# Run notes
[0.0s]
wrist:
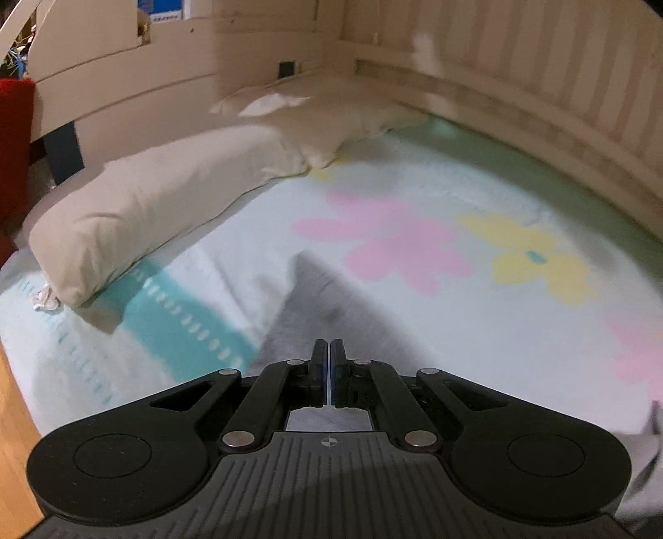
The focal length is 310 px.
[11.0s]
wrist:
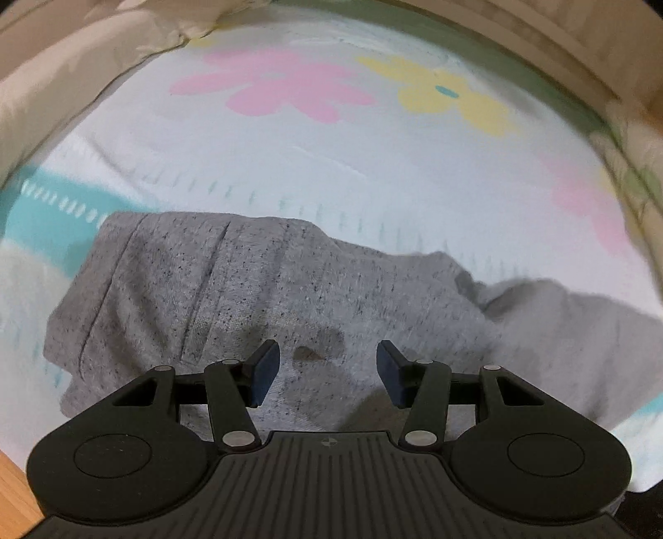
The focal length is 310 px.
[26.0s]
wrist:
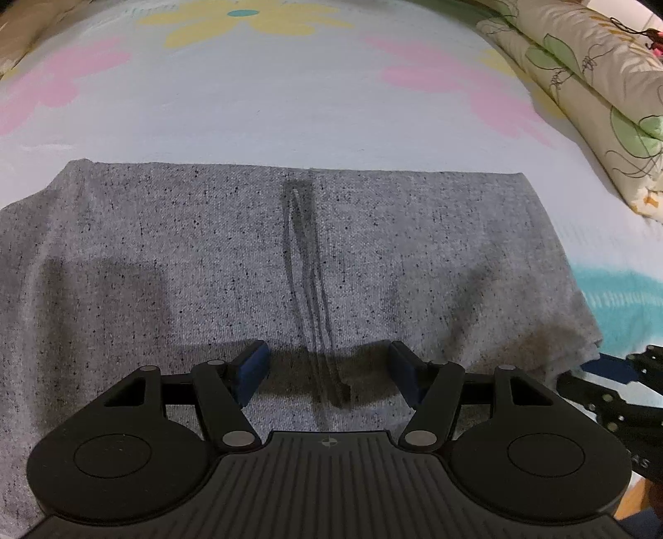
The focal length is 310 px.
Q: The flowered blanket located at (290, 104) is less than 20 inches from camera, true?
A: yes
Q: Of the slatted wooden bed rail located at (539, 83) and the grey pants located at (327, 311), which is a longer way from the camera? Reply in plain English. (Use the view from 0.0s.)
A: The slatted wooden bed rail is deeper.
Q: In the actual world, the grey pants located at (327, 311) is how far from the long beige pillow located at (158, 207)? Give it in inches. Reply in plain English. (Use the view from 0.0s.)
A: About 12.3 inches.
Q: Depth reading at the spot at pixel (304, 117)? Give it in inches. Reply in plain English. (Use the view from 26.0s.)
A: The camera is 9.7 inches from the spot at pixel (304, 117).
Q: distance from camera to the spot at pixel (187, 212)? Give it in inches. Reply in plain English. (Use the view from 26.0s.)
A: Somewhere near 6.3 inches.
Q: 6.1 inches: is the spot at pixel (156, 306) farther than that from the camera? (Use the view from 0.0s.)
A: yes
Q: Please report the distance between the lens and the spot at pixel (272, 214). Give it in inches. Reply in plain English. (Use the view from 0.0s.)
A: Depth: 20.2 inches.
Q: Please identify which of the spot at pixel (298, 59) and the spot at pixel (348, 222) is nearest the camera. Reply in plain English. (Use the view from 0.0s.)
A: That's the spot at pixel (348, 222).
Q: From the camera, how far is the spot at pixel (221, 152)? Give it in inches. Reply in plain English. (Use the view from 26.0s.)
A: Roughly 8.4 inches.
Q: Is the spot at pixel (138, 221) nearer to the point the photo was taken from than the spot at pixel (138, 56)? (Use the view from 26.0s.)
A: yes
